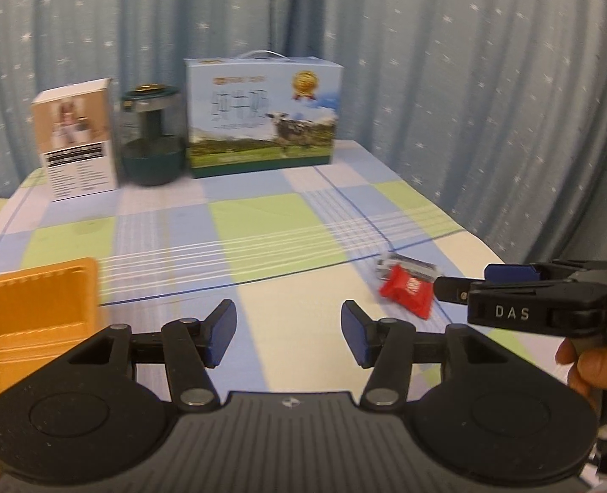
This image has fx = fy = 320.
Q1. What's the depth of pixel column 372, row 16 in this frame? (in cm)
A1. Approx. 60.5 centimetres.

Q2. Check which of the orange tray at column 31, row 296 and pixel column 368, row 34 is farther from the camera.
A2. Pixel column 368, row 34.

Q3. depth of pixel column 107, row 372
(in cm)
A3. Approx. 6.2 centimetres.

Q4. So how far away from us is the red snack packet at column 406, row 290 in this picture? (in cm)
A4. Approx. 34.0 centimetres.

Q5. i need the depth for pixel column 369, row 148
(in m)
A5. Approx. 0.822 metres.

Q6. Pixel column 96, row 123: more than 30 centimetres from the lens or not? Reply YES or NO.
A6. YES.

